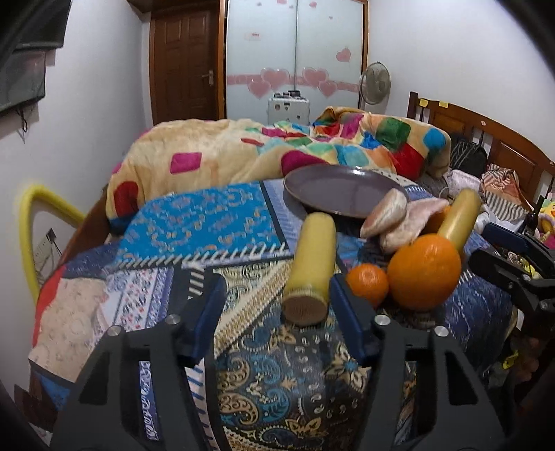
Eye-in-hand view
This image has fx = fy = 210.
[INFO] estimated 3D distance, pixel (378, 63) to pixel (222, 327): 2107 mm
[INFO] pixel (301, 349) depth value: 127 mm
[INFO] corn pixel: (310, 265)
